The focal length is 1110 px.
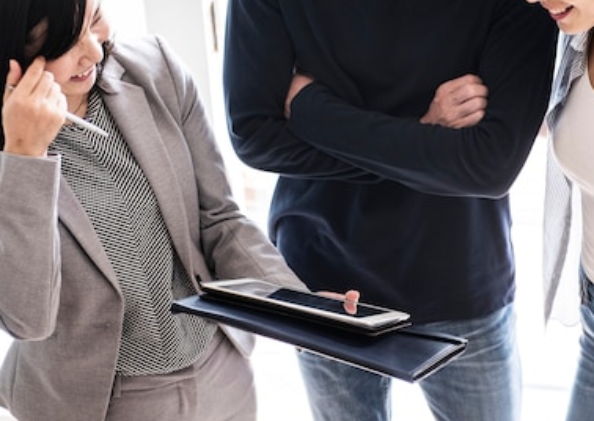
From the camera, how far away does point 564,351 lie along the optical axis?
9.41ft

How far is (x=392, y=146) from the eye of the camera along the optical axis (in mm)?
1540

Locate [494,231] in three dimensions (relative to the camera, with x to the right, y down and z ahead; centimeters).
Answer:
(31, 3, 172)

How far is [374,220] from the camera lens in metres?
1.68

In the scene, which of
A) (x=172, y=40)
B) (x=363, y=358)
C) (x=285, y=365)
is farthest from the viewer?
(x=285, y=365)

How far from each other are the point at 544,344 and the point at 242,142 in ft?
4.87

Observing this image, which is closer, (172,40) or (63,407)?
(63,407)

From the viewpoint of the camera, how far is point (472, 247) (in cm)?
169

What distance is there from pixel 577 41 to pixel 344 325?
49 centimetres

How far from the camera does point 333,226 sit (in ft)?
5.63

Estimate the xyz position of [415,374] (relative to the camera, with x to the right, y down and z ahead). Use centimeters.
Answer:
(14, 20, 134)

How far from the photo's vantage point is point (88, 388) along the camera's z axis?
1.57 m

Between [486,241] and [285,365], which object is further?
[285,365]

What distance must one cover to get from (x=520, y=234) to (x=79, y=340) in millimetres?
1604

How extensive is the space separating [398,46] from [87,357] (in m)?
0.63

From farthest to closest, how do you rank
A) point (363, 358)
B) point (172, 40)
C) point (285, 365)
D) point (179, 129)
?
point (285, 365)
point (172, 40)
point (179, 129)
point (363, 358)

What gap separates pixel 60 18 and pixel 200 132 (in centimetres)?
32

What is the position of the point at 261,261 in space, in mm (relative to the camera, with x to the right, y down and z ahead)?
(-52, 76, 1647)

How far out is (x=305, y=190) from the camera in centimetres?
174

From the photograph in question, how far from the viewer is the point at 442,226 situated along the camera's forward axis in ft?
5.50

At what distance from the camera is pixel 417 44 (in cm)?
160

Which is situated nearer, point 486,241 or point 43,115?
point 43,115

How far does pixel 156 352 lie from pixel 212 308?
146 millimetres
